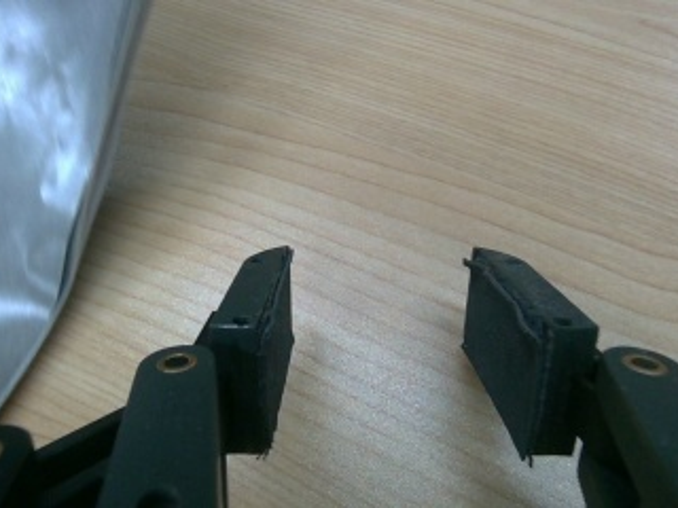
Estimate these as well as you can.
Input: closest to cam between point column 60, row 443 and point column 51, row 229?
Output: That's point column 60, row 443.
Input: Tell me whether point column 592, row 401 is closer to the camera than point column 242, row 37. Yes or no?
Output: Yes.
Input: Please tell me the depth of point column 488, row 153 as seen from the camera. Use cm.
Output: 14.4 centimetres.
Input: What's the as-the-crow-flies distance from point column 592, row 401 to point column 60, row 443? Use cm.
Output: The distance is about 7.4 centimetres.
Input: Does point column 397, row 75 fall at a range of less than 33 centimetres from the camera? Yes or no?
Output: Yes.
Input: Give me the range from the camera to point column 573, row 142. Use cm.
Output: Around 14.4 centimetres.
